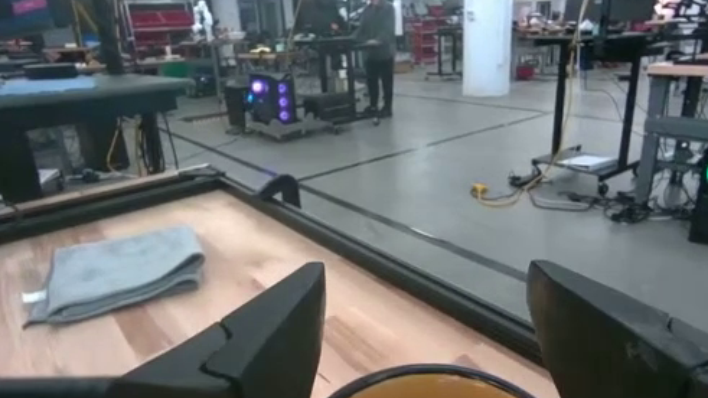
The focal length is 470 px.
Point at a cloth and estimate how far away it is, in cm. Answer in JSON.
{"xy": [110, 274], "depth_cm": 48.4}
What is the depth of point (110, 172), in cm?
341.6
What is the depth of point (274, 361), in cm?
7.1
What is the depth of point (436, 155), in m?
4.01
